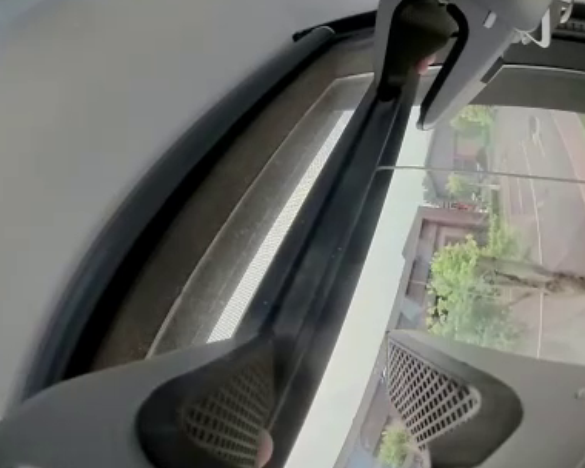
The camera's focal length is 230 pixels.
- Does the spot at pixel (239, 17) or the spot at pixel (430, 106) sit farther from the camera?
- The spot at pixel (239, 17)
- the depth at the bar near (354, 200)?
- 116 millimetres
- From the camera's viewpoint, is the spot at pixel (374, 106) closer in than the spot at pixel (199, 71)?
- Yep
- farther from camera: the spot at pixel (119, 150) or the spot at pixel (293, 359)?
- The spot at pixel (119, 150)
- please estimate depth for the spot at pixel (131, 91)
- 236 millimetres
